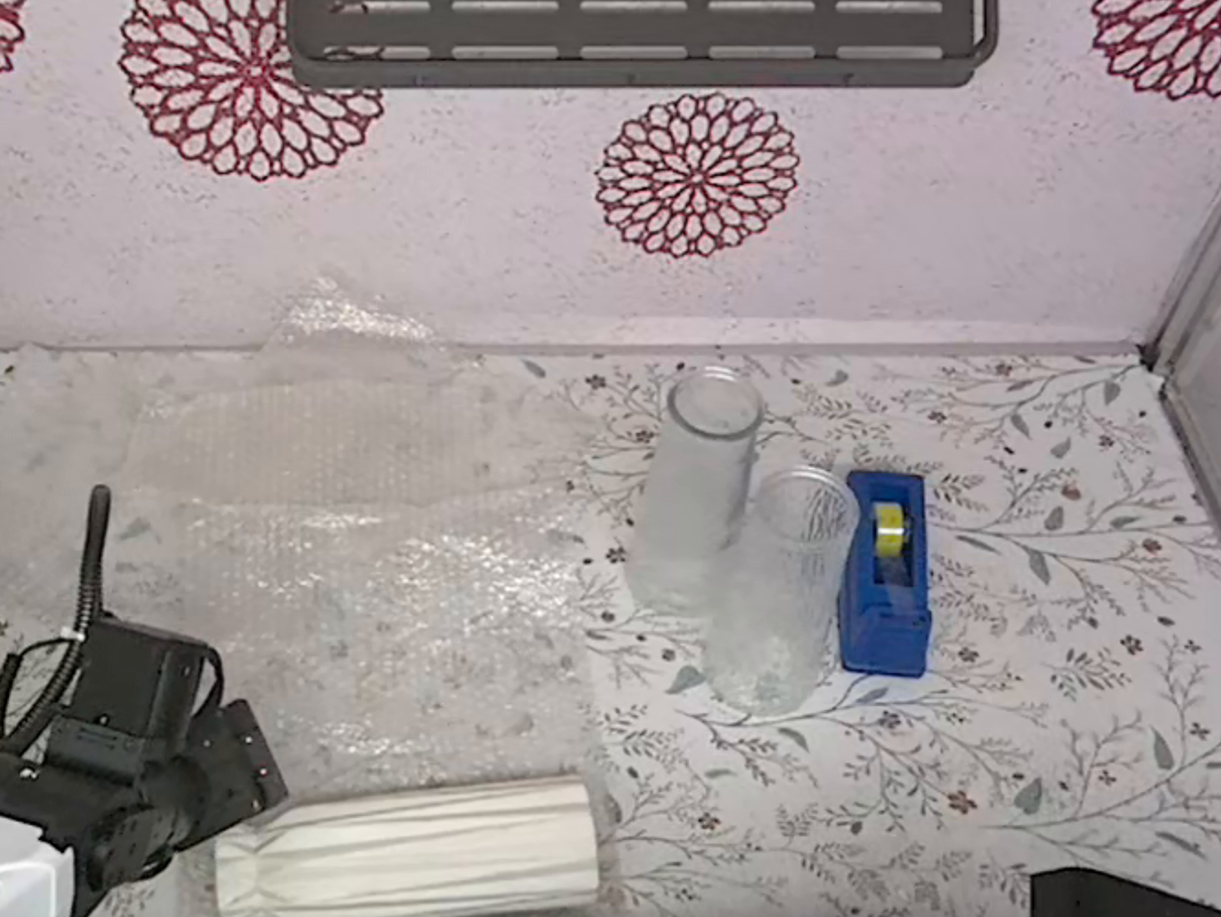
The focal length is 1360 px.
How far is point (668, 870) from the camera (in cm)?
92.7
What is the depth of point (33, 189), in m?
1.142
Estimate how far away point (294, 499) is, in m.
1.094
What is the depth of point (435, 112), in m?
1.098
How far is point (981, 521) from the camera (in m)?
1.128
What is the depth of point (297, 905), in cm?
86.4
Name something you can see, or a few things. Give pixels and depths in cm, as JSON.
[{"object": "blue tape dispenser", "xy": [884, 618], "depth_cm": 98.1}]
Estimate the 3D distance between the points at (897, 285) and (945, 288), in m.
0.042
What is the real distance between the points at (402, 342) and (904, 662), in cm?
51.5
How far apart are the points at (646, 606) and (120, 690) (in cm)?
49.0
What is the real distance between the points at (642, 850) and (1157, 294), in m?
0.730
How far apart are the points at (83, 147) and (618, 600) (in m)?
0.566
